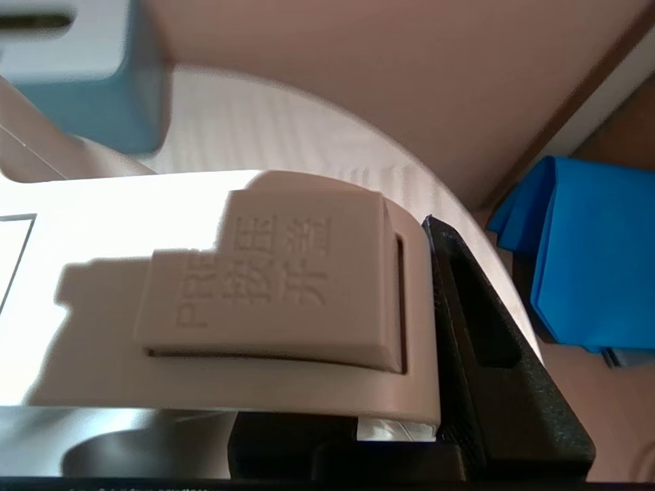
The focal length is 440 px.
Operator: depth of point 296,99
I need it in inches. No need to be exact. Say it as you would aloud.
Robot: Fifteen inches
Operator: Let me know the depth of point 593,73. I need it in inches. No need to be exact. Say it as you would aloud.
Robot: Twenty inches
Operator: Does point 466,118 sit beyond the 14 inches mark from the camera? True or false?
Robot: True
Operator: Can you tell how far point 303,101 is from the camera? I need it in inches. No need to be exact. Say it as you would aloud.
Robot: Fifteen inches
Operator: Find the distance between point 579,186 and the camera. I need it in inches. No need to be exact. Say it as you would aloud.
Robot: Twenty-one inches
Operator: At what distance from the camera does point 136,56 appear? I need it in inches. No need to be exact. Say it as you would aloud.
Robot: Twelve inches
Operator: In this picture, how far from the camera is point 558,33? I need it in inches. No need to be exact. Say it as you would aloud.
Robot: Eighteen inches
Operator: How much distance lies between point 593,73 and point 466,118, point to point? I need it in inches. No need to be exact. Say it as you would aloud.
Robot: Six inches
